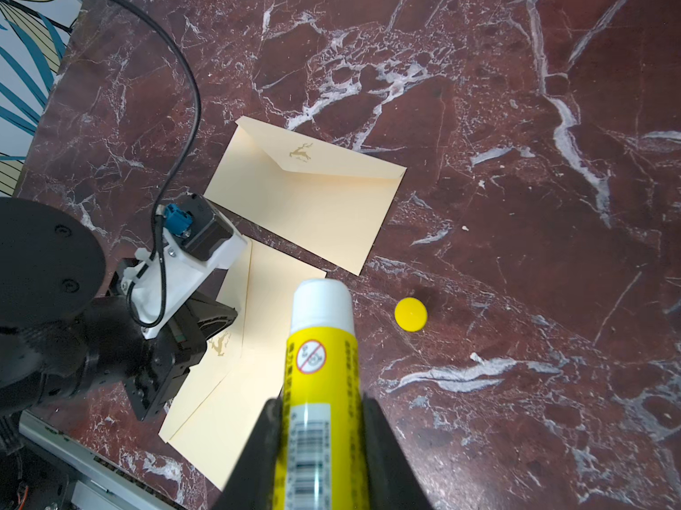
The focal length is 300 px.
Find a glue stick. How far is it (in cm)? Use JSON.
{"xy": [321, 470], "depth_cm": 6.7}
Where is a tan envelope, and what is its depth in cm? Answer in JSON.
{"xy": [306, 187], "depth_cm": 33.1}
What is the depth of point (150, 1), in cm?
52.1
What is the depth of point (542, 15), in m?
0.282
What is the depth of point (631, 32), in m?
0.254
